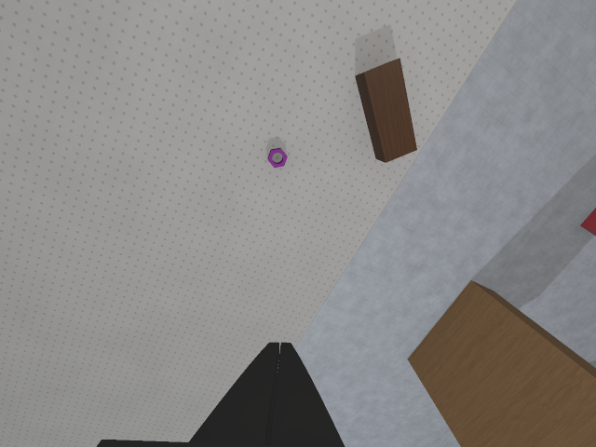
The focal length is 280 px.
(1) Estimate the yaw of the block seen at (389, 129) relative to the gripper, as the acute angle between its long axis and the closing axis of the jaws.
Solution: 69 degrees
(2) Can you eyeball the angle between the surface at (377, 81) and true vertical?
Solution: 90 degrees
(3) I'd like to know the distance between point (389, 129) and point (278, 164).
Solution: 124 millimetres
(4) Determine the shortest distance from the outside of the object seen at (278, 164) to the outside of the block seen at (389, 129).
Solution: 98 millimetres
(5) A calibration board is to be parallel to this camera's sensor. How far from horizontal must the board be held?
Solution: 24 degrees
